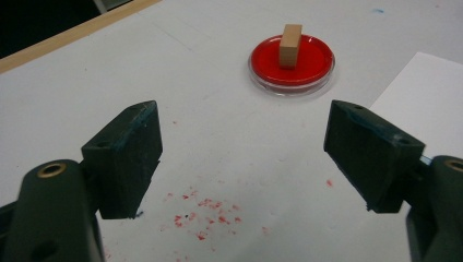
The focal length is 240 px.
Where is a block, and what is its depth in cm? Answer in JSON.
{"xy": [292, 45], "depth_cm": 20.0}
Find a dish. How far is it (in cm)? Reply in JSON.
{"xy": [313, 66], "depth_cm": 21.7}
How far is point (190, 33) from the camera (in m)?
0.31
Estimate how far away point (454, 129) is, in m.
0.17
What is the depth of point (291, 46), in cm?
19.9
